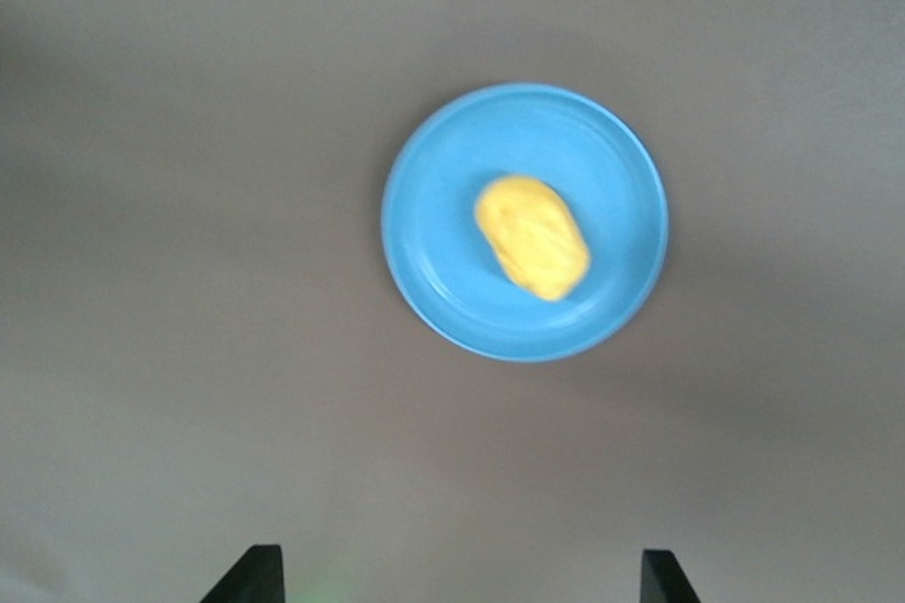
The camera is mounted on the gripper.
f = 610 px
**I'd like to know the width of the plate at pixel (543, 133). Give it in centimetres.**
19.9

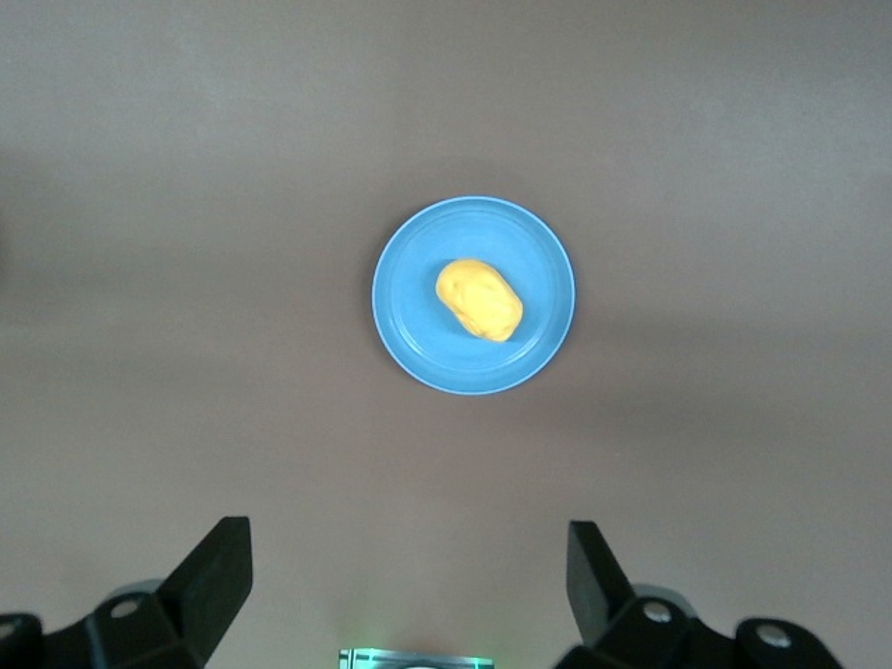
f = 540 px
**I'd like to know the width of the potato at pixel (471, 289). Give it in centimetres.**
5.6

